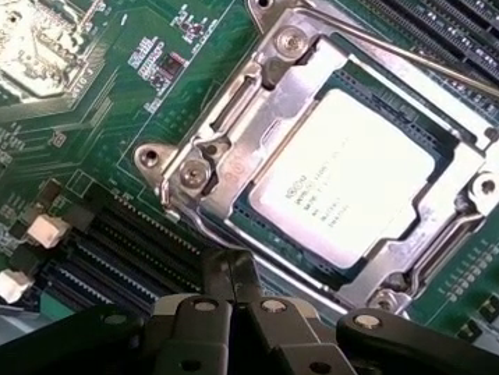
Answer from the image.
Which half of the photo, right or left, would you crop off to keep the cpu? Left
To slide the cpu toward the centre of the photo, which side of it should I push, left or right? Right
